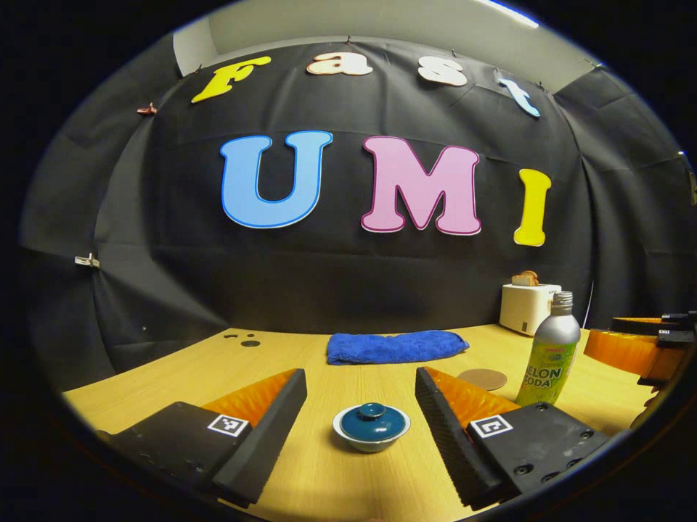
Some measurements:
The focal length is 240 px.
- Checking: how far is the blue towel at (396, 346) from my camera right now?
- Seen from the camera, the blue towel at (396, 346) lies at a depth of 20 inches.
- How far away does the teacup lid at (371, 422) sit from the point where this was shot?
- Looking through the camera, the teacup lid at (371, 422) is about 7 inches away.
- Check the photo: how much farther is pixel (342, 162) than pixel (250, 420)?
- Along the viewing axis, pixel (342, 162) lies beyond pixel (250, 420) by 21 inches.
- Is pixel (231, 278) or is pixel (301, 362) the farther one from the camera?
- Looking at pixel (231, 278) and pixel (301, 362), the one further back is pixel (231, 278).
- the depth at pixel (287, 352)?
- The camera is separated from pixel (287, 352) by 21 inches.
- Camera-to-pixel (403, 199) range?
- Pixel (403, 199) is at a depth of 24 inches.
